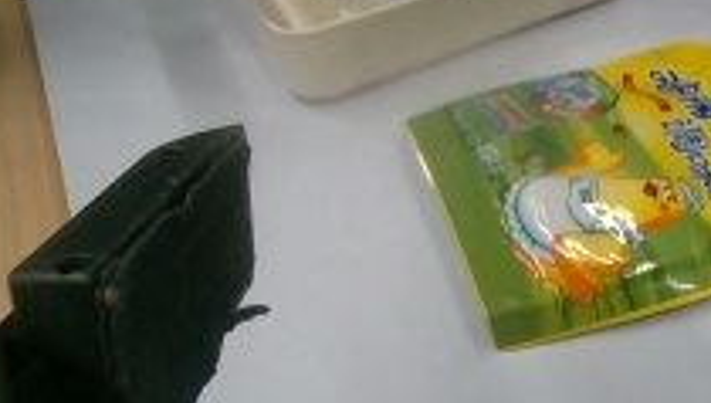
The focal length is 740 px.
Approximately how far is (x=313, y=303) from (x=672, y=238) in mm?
143

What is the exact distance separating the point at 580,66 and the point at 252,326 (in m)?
0.216

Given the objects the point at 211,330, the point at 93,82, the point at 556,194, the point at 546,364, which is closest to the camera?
the point at 211,330

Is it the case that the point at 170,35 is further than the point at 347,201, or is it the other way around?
the point at 170,35

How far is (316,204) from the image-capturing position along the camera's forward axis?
0.339 meters

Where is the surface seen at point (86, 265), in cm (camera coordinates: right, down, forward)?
(-2.3, 0.5, 6.7)

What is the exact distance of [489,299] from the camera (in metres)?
0.272

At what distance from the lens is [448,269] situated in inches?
11.91

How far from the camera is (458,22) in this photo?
1.238 feet

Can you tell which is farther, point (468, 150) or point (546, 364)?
point (468, 150)

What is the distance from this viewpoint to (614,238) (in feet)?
0.902

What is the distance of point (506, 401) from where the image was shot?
10.24 inches

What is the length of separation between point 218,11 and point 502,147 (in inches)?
9.04

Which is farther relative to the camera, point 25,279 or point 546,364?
point 546,364

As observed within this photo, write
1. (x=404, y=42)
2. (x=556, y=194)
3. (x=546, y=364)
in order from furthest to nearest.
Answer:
(x=404, y=42) → (x=556, y=194) → (x=546, y=364)

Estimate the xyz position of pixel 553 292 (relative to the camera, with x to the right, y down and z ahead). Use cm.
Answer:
(7.3, 3.4, 26.8)

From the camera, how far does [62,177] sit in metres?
0.403

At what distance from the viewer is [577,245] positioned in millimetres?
276

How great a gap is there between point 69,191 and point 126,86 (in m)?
0.077

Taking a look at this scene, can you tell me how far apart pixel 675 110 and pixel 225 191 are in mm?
282

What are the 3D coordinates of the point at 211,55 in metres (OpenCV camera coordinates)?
(-0.081, -0.084, 0.431)

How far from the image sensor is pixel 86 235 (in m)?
0.072

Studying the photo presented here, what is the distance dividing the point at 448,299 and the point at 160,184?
224mm
